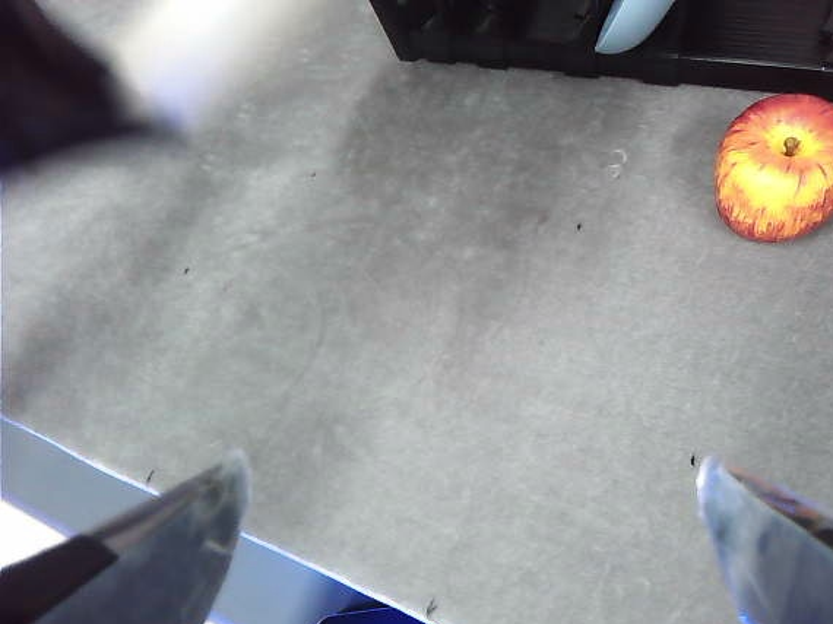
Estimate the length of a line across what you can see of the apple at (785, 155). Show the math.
True size ≈ 7.5 cm
Endpoints: (785, 95), (785, 240)
Size in pixels = 240 - 95 = 145 px
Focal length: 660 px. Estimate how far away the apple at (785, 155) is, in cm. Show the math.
Distance = focal length * true size / size in pixels = 660 * 7.5 / 145 = 34.1 cm
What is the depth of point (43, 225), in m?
0.572
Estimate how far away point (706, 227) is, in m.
0.402
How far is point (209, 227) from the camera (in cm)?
51.7
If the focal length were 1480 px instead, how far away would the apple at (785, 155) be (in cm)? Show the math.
Distance = focal length * true size / size in pixels = 1480 * 7.5 / 145 = 76.6 cm
